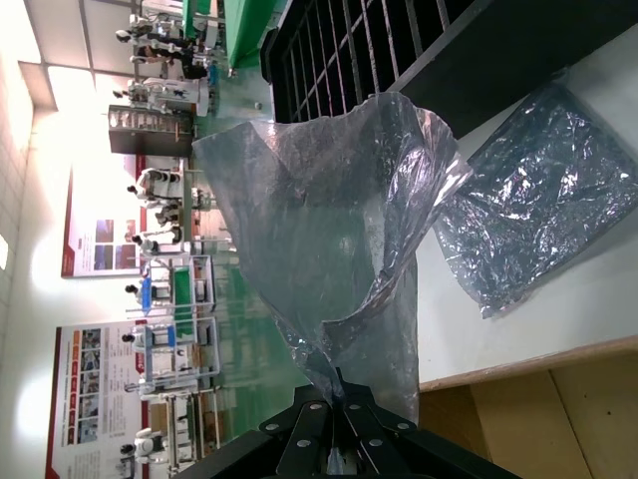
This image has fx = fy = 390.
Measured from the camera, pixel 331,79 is 59.7 cm away.
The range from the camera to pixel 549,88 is 38.9 cm.
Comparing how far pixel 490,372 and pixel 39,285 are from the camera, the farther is pixel 39,285.
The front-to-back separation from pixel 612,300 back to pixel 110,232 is 623.9 cm.
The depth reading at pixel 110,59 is 619.6 cm.
